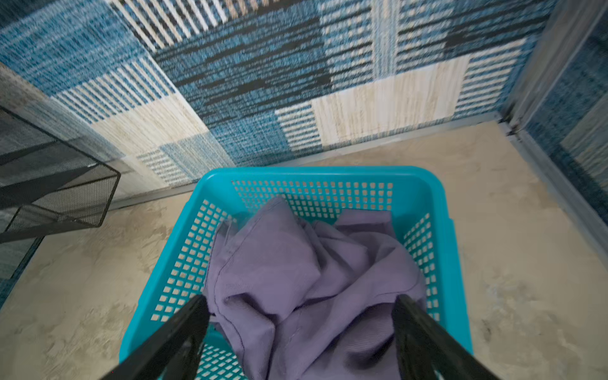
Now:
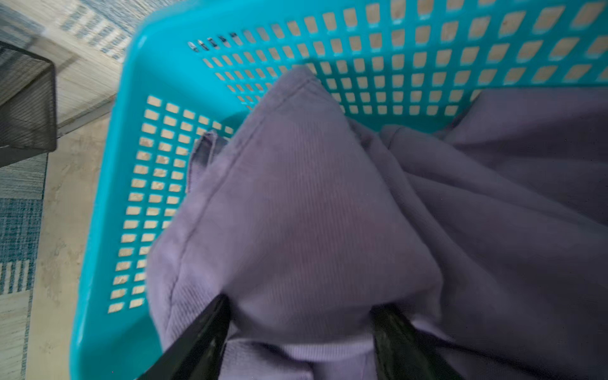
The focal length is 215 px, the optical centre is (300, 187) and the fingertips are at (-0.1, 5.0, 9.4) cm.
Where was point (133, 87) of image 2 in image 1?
[199, 195]
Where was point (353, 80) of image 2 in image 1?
[300, 201]
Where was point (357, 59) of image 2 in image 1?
[301, 194]
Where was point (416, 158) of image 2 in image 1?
[322, 231]
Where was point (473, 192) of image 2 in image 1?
[340, 241]
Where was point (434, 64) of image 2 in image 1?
[328, 199]
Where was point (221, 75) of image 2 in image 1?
[240, 194]
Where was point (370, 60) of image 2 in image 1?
[305, 196]
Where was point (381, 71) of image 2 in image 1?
[309, 199]
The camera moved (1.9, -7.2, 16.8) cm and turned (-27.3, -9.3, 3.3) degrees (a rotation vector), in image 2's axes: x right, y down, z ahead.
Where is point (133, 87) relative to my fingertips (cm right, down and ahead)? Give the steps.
Same point in image 1: (199, 195)
Lens distortion: small
Corrected for the turn = (199, 195) rotated by (27.3, 9.3, -3.3) degrees = (230, 94)
Shift in x = 230 - 133 = 97 px
Pixels from centre = 230 - 300 = -70 px
Depth = (focal length · move right - pixels from centre · move ahead) / shift = (215 · 1.9 - (-70) · 16.8) / 97 = (408.5 - (-1176)) / 97 = 1584.5 / 97 = 16.3 cm
Right of the camera ≈ -12.7 cm
Down from the camera ≈ -7.2 cm
Offset = (right, down, depth) - fingertips = (-12.7, -7.2, 16.3) - (-0.1, 5.0, 9.4) = (-12.6, -12.2, 6.9) cm
Is that point where the fingertips would close? no
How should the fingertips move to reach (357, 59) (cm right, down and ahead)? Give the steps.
Same point in image 1: (301, 194)
Lens distortion: small, but non-square pixels can throw off triangulation
Depth ≈ 12.4 cm
Right of the camera ≈ 3.3 cm
Down from the camera ≈ -7.0 cm
Offset = (right, down, depth) - fingertips = (3.3, -7.0, 12.4) - (-0.1, 5.0, 9.4) = (3.4, -12.0, 3.0) cm
Is that point where the fingertips would close? no
